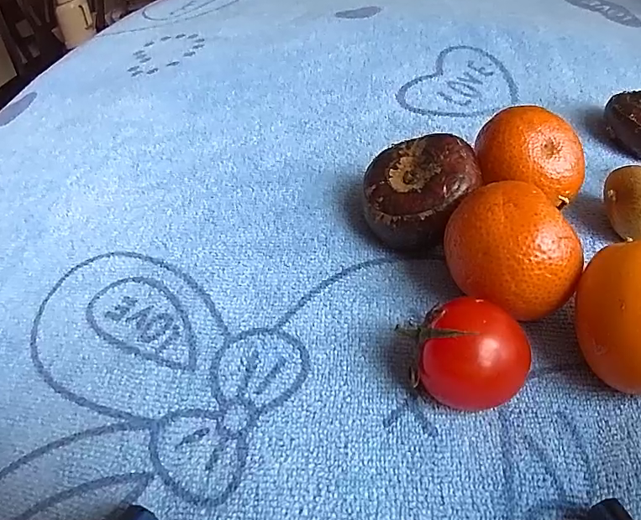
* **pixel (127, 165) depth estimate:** 22 cm
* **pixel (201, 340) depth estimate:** 14 cm
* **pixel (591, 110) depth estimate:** 23 cm
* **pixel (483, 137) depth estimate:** 17 cm
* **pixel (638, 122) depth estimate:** 19 cm
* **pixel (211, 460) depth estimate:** 12 cm
